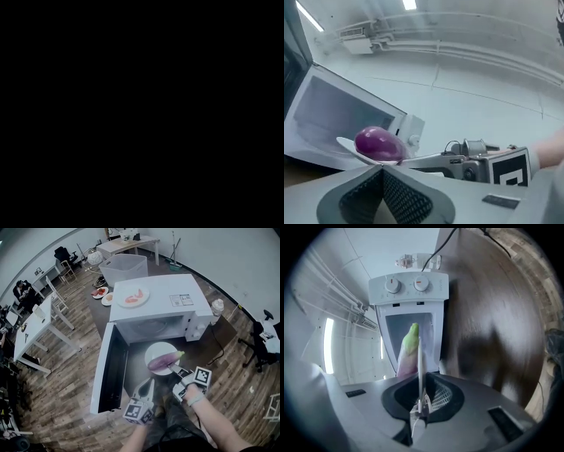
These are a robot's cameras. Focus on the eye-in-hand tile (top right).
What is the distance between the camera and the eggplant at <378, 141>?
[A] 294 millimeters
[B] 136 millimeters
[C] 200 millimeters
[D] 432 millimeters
B
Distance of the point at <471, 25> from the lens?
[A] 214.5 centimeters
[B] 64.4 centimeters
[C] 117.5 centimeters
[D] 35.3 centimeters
A
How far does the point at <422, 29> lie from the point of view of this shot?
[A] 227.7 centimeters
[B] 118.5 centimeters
A
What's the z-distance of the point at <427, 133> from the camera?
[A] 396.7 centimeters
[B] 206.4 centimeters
B
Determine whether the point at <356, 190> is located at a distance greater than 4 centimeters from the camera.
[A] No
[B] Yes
B
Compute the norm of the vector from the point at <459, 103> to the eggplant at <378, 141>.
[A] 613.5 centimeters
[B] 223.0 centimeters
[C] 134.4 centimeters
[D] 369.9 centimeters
B
